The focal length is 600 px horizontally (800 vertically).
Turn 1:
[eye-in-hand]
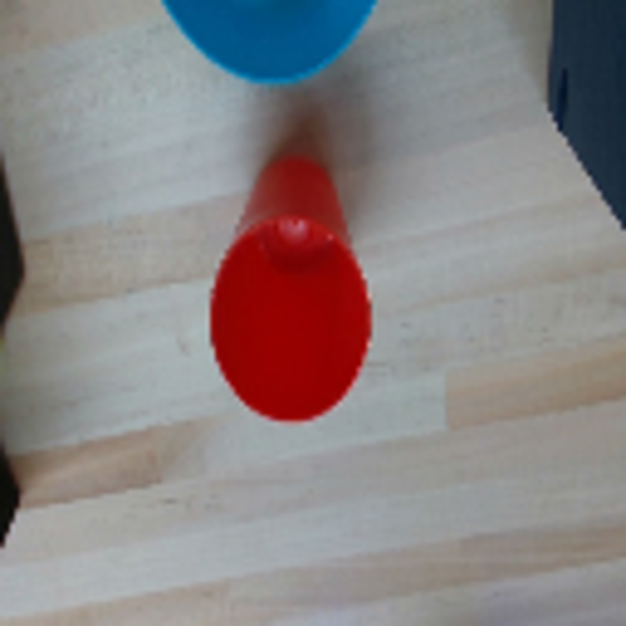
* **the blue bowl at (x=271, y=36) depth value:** 30cm
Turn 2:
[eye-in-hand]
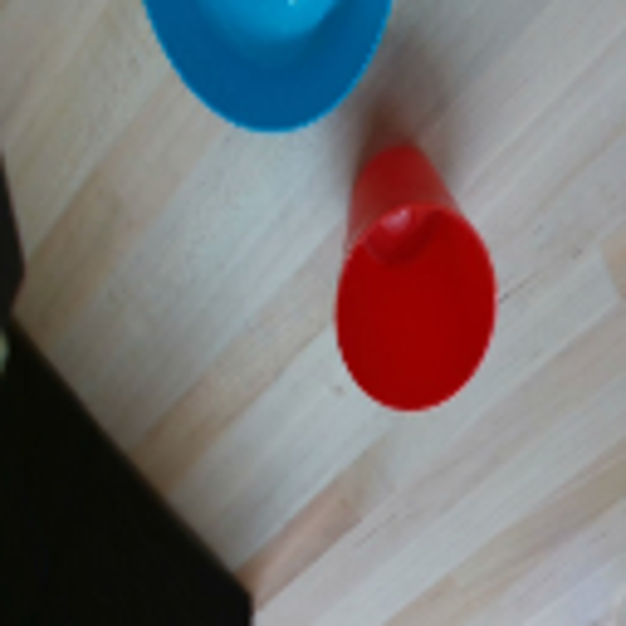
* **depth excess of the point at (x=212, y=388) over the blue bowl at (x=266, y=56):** 8cm
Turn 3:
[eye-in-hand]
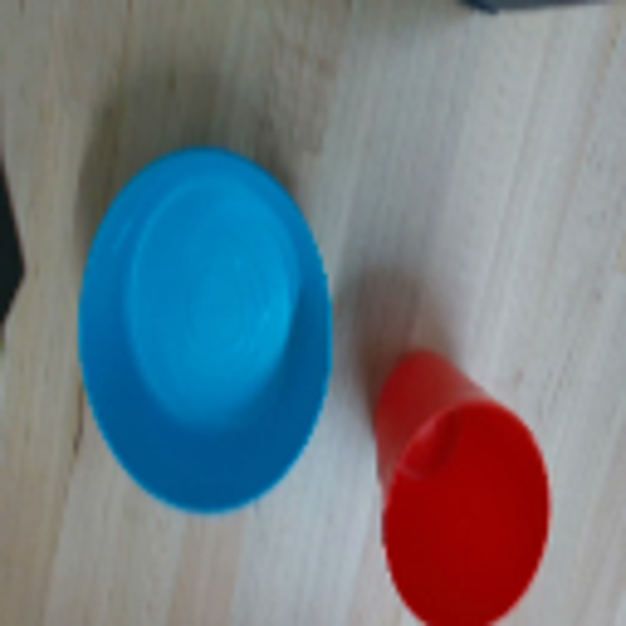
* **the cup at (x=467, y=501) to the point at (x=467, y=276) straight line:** 9cm
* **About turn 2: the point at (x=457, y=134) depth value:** 33cm
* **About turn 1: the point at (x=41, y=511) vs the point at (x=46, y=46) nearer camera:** the point at (x=46, y=46)
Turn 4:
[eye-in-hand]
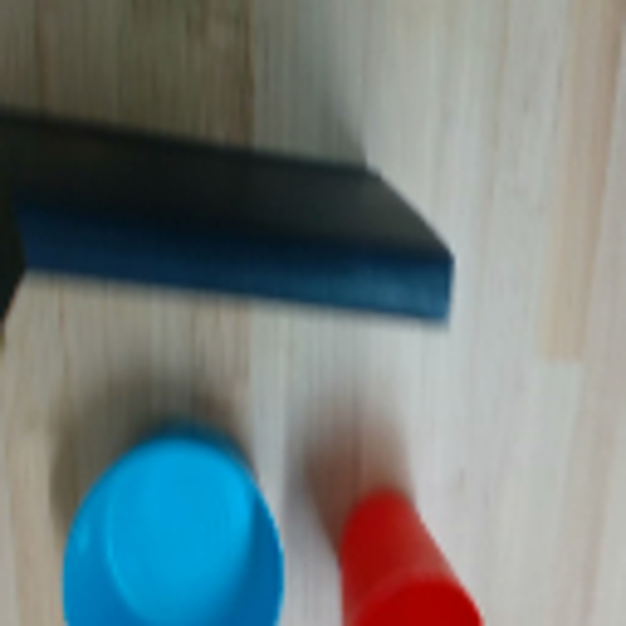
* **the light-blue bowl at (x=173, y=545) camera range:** 36cm
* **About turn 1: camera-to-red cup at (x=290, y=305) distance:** 34cm
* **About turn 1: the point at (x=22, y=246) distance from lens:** 35cm
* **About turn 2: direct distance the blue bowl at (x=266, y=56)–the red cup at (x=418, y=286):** 12cm
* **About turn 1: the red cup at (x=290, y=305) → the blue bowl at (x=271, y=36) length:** 11cm
